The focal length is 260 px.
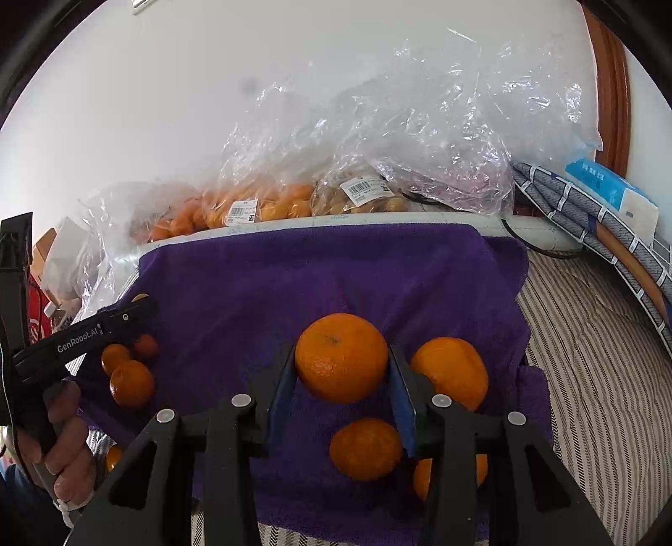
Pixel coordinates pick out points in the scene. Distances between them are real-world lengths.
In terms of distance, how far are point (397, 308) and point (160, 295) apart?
0.238 metres

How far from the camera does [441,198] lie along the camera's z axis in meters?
0.221

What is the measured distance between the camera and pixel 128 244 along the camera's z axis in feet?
0.879

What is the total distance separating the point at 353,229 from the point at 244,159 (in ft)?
0.753

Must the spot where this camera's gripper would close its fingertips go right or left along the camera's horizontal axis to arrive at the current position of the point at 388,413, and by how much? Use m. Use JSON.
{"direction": "right", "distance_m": 0.023}

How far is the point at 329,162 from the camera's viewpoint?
30.2 centimetres

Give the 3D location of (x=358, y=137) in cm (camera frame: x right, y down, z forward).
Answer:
(2.1, -17.9, 27.5)

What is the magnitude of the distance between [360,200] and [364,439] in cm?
22.7

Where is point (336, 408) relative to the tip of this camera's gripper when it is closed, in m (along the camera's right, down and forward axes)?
(-0.004, 0.032, 0.003)

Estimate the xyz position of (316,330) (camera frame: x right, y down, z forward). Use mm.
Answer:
(-11, 19, 112)

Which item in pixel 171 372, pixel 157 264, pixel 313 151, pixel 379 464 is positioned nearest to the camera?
pixel 379 464

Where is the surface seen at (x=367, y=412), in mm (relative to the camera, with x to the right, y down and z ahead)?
(14, 68, 126)

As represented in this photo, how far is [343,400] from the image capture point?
0.101 metres

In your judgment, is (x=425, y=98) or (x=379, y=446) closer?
(x=379, y=446)

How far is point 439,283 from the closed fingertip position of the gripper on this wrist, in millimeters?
98

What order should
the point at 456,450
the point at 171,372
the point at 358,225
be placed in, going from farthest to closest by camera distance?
the point at 358,225 → the point at 171,372 → the point at 456,450

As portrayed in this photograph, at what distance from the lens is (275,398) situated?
7.9 cm

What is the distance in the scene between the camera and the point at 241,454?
0.054 m

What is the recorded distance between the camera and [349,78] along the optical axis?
0.256 m

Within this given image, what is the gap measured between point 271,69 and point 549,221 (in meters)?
0.398

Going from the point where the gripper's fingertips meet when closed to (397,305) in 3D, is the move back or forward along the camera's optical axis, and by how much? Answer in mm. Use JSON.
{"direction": "forward", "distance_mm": 45}

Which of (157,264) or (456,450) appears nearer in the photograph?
(456,450)

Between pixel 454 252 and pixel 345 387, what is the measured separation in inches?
5.63

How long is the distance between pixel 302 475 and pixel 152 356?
0.159 m

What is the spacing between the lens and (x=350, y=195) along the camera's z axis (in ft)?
0.866

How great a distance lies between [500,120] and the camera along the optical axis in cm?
15.8
